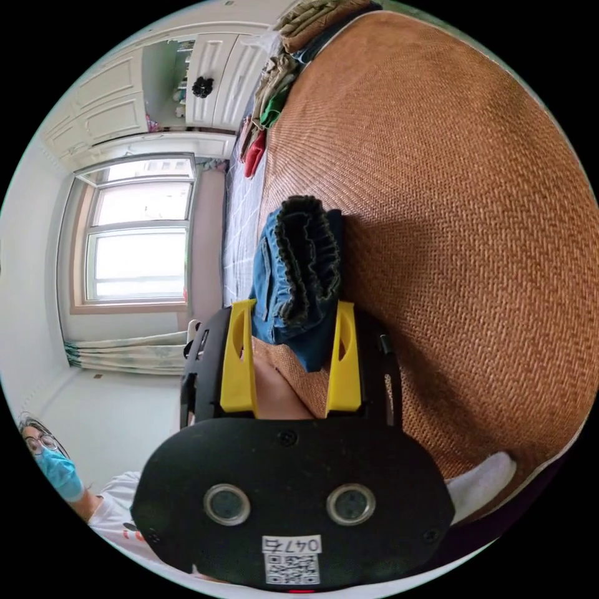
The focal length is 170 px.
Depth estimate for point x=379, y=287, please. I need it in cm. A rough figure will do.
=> Roughly 14 cm.
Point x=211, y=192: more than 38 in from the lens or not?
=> Yes.
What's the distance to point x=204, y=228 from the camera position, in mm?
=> Roughly 1801 mm.
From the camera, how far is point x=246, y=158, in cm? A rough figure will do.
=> Roughly 61 cm.
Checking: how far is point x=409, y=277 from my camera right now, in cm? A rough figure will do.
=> Roughly 12 cm.
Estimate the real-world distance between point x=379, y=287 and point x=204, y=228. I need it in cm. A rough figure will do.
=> Roughly 224 cm.
